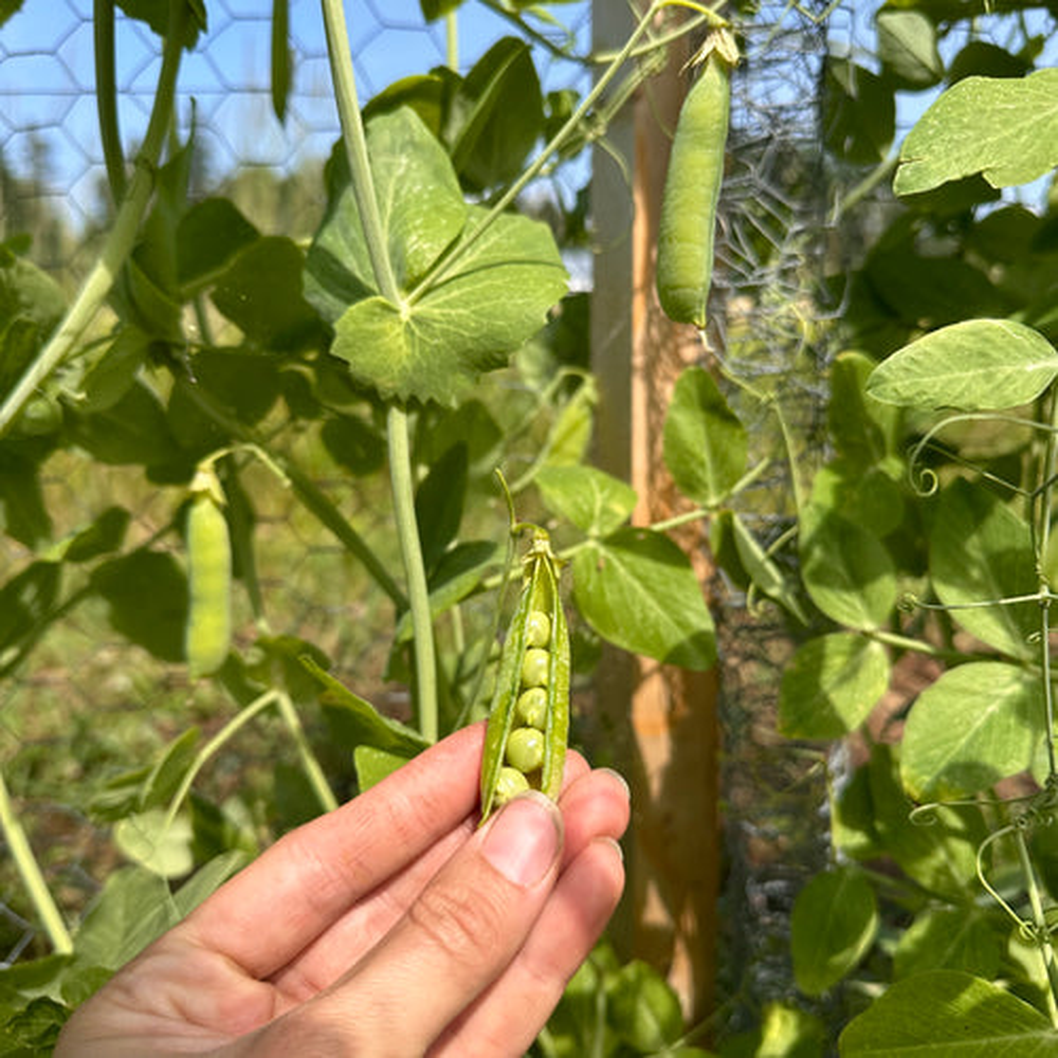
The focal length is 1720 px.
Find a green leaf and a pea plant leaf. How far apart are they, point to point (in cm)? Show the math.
Green leaf: at (458, 316), depth ≈ 42.9 cm
Pea plant leaf: at (458, 293), depth ≈ 43.4 cm
Offset in the image plane ≈ 0.7 cm
Depth offset = 43.4 - 42.9 = 0.5 cm
Distance = √(offset in the image plane² + depth offset²) = √(0.7² + 0.5²) = 0.9 cm
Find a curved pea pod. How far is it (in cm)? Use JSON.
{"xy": [532, 671], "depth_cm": 38.8}
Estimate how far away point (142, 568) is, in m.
0.527
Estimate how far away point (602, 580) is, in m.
0.475
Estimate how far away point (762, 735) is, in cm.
54.4
